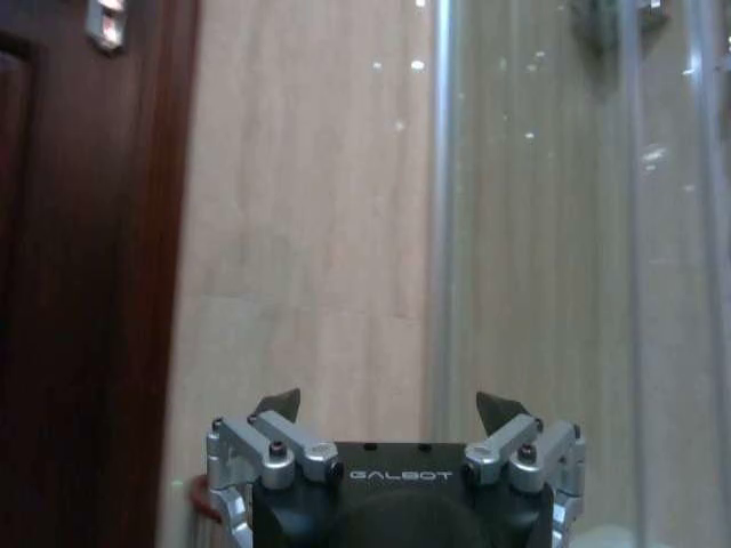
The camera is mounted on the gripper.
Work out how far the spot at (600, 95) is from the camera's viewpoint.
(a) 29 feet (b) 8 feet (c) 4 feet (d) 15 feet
c
